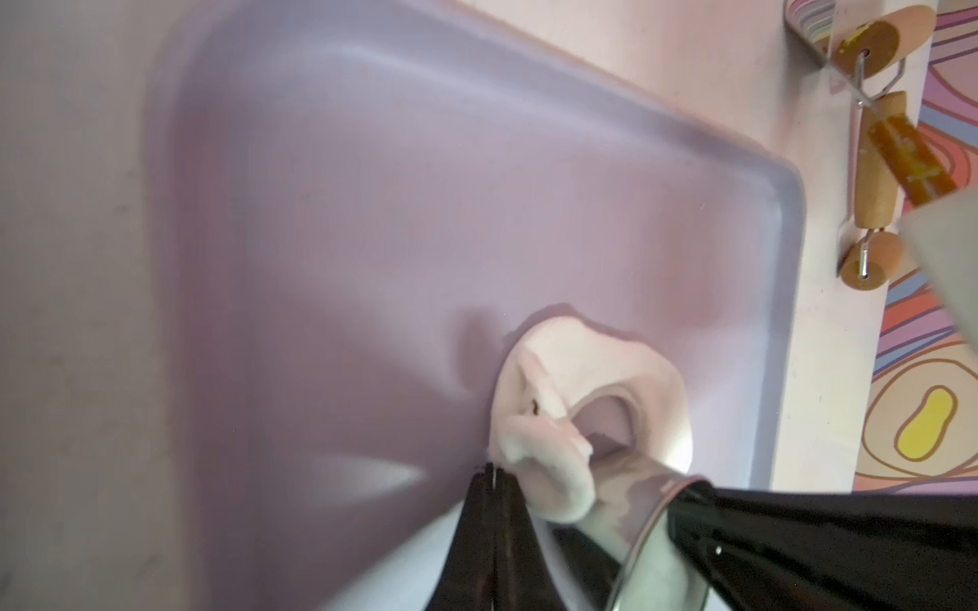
Which way, and how far, should the hand shift sideways to be centered on the dough at pixel [534, 422]? Report lengths in millimetres.
Right by 13 mm.
up/down in my cam frame to face the dough at pixel [534, 422]
Up.
